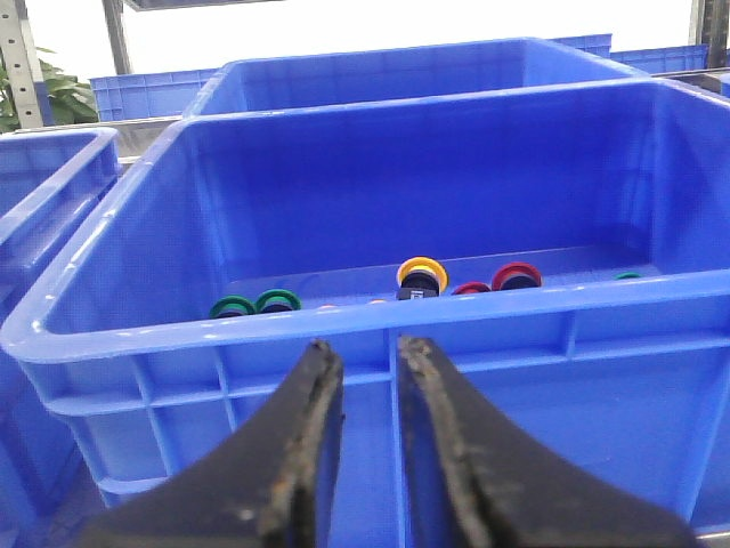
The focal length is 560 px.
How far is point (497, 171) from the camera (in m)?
0.513
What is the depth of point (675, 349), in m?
0.222
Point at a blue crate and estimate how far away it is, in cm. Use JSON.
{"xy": [335, 79], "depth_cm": 78.6}
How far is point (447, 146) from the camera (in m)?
0.498
